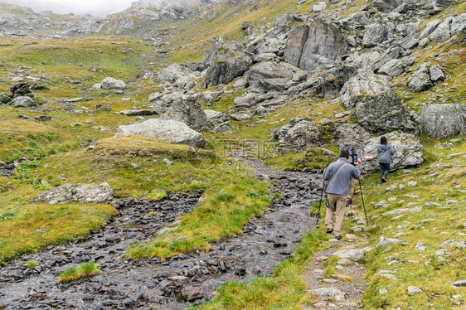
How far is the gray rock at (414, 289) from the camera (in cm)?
671.3
